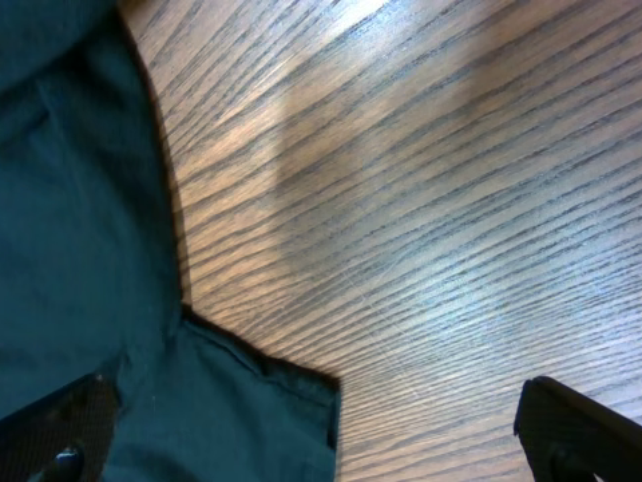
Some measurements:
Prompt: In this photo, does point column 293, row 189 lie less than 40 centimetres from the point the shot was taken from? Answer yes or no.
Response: yes

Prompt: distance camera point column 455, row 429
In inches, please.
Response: 7.8 inches

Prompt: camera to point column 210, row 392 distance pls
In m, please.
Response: 0.224 metres

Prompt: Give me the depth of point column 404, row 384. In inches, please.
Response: 7.5 inches

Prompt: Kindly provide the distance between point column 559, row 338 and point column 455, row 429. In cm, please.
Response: 6.8 centimetres

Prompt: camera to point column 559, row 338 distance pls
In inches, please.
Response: 6.3 inches

